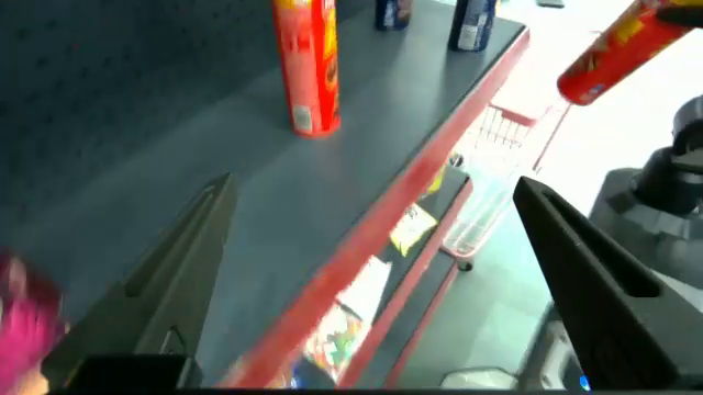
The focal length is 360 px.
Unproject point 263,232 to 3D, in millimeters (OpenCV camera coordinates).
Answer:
(-91, 28, 369)

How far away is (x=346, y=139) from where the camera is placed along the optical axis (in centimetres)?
46.2

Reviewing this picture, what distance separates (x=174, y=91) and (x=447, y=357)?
43.82 inches

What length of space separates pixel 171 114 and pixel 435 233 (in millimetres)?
641

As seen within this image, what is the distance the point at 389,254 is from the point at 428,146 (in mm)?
426

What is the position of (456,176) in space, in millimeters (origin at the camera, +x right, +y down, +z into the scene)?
(295, -82, 1009)

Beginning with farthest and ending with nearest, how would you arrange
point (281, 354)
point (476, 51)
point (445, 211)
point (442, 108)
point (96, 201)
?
point (445, 211)
point (476, 51)
point (442, 108)
point (96, 201)
point (281, 354)

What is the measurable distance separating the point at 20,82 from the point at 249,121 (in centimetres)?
23.4

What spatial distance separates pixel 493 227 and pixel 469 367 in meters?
0.566

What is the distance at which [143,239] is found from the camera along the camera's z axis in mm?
367

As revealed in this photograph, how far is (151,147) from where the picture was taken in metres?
0.462

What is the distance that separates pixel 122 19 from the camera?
38.1 centimetres

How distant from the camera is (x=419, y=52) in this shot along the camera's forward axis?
2.018ft

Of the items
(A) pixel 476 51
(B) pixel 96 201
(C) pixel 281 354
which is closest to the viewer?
(C) pixel 281 354

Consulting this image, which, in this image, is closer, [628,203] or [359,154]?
[359,154]

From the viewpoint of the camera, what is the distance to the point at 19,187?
0.367 meters

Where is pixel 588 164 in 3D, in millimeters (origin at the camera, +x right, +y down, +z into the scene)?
(1096, -191, 1653)

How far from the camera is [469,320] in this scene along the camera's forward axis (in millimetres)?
1260

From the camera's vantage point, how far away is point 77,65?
36.5 centimetres

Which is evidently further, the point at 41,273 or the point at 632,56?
the point at 632,56

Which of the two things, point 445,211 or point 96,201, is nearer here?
point 96,201

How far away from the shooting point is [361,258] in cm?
37.5

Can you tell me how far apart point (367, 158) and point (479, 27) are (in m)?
0.326
